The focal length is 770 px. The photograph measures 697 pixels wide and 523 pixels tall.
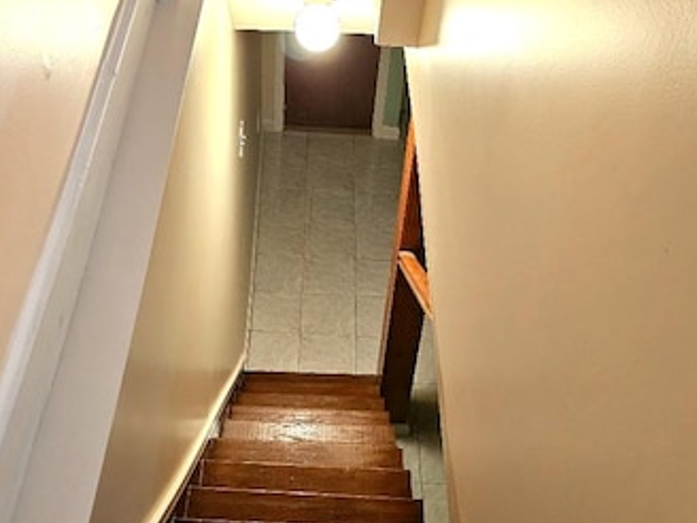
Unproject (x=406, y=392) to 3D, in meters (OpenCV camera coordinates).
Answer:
(0.27, 0.63, 3.62)

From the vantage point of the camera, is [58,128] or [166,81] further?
[166,81]

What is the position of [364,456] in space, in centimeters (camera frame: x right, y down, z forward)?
(6, 79, 305)

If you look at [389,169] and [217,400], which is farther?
[389,169]

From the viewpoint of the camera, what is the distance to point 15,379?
100 cm

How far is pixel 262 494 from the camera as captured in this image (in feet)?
7.60

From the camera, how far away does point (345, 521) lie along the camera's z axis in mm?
2267

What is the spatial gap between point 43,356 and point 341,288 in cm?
344

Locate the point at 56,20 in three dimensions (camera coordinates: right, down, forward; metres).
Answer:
(-0.44, -0.36, 1.16)

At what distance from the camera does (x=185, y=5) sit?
2058 millimetres

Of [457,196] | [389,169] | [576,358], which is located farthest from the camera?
[389,169]

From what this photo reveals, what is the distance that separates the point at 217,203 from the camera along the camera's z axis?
2848 millimetres

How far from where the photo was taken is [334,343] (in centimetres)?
431

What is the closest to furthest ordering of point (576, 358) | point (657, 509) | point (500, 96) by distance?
point (657, 509), point (576, 358), point (500, 96)

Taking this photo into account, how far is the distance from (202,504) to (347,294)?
235 cm

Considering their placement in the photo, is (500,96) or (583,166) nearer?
(583,166)

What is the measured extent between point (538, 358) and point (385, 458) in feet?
6.93

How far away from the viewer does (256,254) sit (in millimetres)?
4652

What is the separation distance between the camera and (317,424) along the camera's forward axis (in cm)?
334

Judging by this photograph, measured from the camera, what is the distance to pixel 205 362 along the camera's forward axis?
262 centimetres

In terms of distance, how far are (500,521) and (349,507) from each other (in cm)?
119

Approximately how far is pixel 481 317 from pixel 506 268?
0.73 feet

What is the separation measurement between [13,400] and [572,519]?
0.73 m
